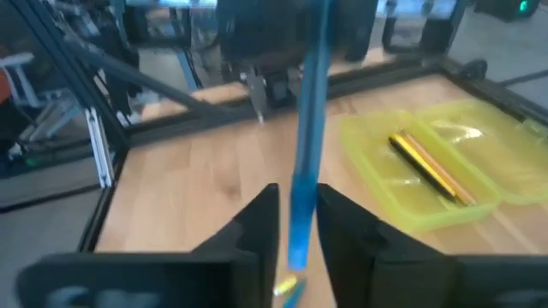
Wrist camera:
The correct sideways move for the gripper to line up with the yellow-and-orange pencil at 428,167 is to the right.
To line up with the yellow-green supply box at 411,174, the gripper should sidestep right.
